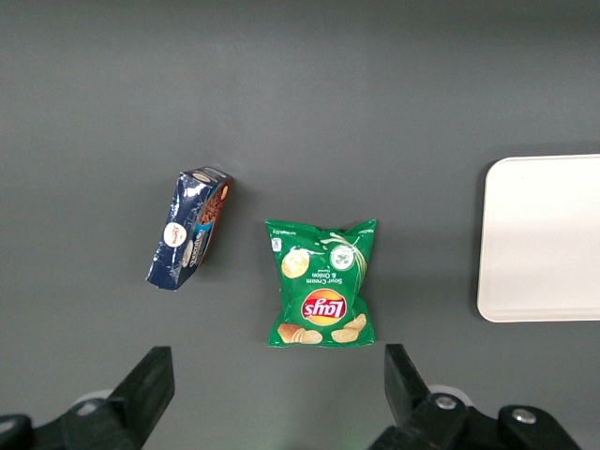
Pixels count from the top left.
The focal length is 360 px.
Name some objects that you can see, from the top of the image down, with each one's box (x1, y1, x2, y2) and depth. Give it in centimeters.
white rectangular tray: [477, 155, 600, 322], 56.5 cm
dark blue snack box: [146, 167, 233, 291], 44.7 cm
green chip bag: [265, 219, 377, 347], 51.2 cm

